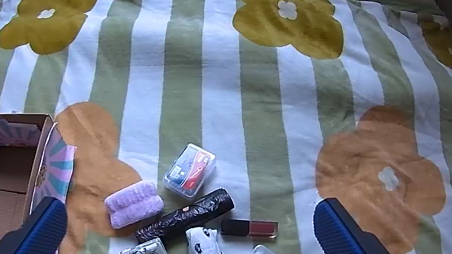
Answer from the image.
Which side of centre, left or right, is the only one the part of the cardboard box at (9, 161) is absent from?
right
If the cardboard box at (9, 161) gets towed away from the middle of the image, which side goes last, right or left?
right
